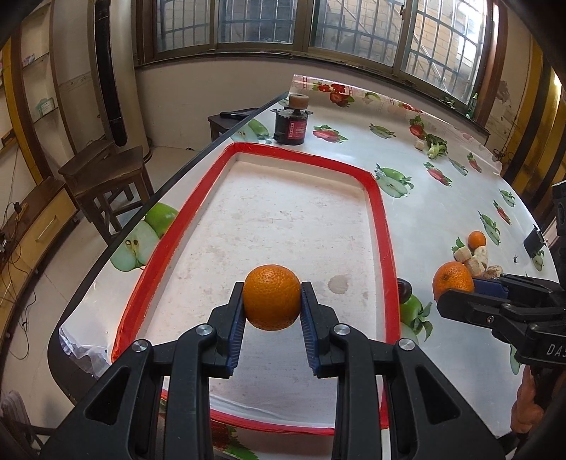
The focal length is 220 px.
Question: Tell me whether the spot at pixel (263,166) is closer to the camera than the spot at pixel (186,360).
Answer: no

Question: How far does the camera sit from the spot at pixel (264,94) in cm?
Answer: 126.1 centimetres

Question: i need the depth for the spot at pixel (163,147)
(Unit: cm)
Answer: 182.2 centimetres

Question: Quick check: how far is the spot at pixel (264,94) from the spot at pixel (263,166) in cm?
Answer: 127.4 centimetres

